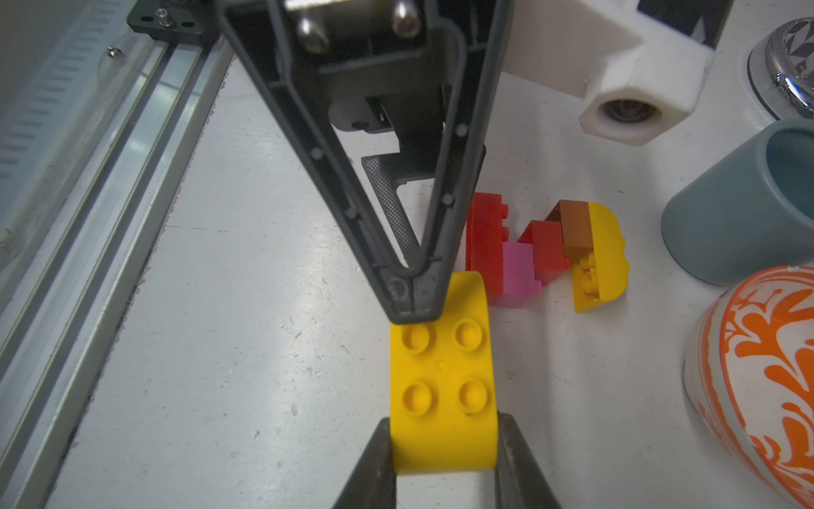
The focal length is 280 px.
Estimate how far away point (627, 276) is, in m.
0.178
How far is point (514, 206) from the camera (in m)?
0.225
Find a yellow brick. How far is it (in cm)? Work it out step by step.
Position in the image: (442, 377)
Edges: (391, 375), (492, 369)
Apparent size = √((492 - 391)² + (375 - 369)²) = 101 px
Physical size ≈ 3.2 cm
Depth = focal length · physical size / apparent size = 280 · 3.2 / 101 = 8.9 cm
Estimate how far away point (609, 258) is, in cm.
18.2
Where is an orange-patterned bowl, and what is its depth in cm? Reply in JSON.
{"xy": [750, 348], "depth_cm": 15.1}
